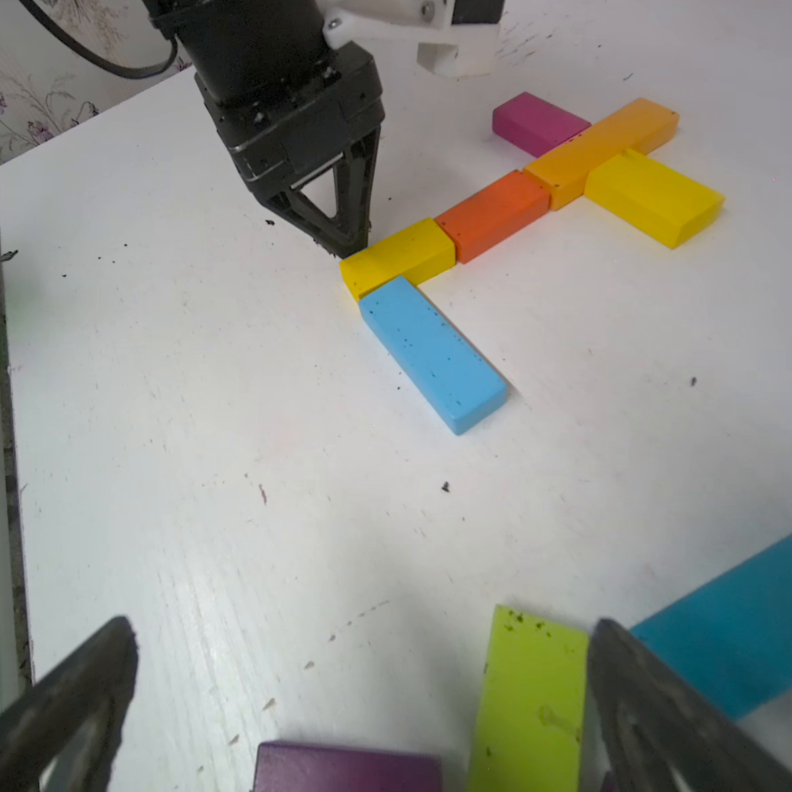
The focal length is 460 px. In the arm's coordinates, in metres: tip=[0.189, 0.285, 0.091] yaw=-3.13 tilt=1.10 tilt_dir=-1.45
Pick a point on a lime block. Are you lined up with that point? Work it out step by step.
Lime block: pixel (531, 690)
Where the gripper would land, going straight down: (402, 680)
Gap right in the image ~ 0.042 m
Gap up in the image ~ -0.003 m
Image right, in the arm's axes = (cos(yaw), sin(yaw)) = (cos(-3.13), sin(-3.13)) = (-1.000, -0.012)
Image up, in the arm's axes = (-sin(yaw), cos(yaw)) = (0.012, -1.000)
Move = gap right * image right + gap up * image up = 0.042 * (-1.000, -0.012) + (-0.003) * (0.012, -1.000) = (-0.042, 0.002) m
Target = tip + move = (0.189, 0.285) + (-0.042, 0.002) = (0.147, 0.287) m
Distance to move = sqrt((-0.042)**2 + 0.002**2) = 0.042 m
Lined up (within 0.02 m)? 0.042 >= 0.02, so no
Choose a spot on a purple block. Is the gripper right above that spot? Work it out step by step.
Purple block: pixel (348, 767)
Where the gripper would land, going straight down: (402, 680)
Gap right in the image ~ -0.016 m
Gap up in the image ~ -0.023 m
Image right, in the arm's axes = (cos(yaw), sin(yaw)) = (cos(-3.13), sin(-3.13)) = (-1.000, -0.012)
Image up, in the arm's axes = (-sin(yaw), cos(yaw)) = (0.012, -1.000)
Move = gap right * image right + gap up * image up = -0.016 * (-1.000, -0.012) + (-0.023) * (0.012, -1.000) = (0.016, 0.023) m
Target = tip + move = (0.189, 0.285) + (0.016, 0.023) = (0.205, 0.308) m
Distance to move = sqrt(0.016**2 + 0.023**2) = 0.028 m
Lined up (within 0.02 m)? 0.028 >= 0.02, so no
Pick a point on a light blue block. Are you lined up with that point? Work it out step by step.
Light blue block: pixel (431, 353)
Where the gripper would land, going straight down: (402, 680)
Gap right in the image ~ 0.023 m
Gap up in the image ~ 0.123 m
Image right, in the arm's axes = (cos(yaw), sin(yaw)) = (cos(-3.13), sin(-3.13)) = (-1.000, -0.012)
Image up, in the arm's axes = (-sin(yaw), cos(yaw)) = (0.012, -1.000)
Move = gap right * image right + gap up * image up = 0.023 * (-1.000, -0.012) + 0.123 * (0.012, -1.000) = (-0.022, -0.123) m
Target = tip + move = (0.189, 0.285) + (-0.022, -0.123) = (0.167, 0.162) m
Distance to move = sqrt((-0.022)**2 + (-0.123)**2) = 0.125 m
Lined up (within 0.02 m)? 0.125 >= 0.02, so no
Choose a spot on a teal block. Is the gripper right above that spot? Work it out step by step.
Teal block: pixel (778, 613)
Where the gripper would land, going straight down: (402, 680)
Gap right in the image ~ 0.119 m
Gap up in the image ~ 0.015 m
Image right, in the arm's axes = (cos(yaw), sin(yaw)) = (cos(-3.13), sin(-3.13)) = (-1.000, -0.012)
Image up, in the arm's axes = (-sin(yaw), cos(yaw)) = (0.012, -1.000)
Move = gap right * image right + gap up * image up = 0.119 * (-1.000, -0.012) + 0.015 * (0.012, -1.000) = (-0.119, -0.016) m
Target = tip + move = (0.189, 0.285) + (-0.119, -0.016) = (0.070, 0.269) m
Distance to move = sqrt((-0.119)**2 + (-0.016)**2) = 0.120 m
Lined up (within 0.02 m)? 0.120 >= 0.02, so no
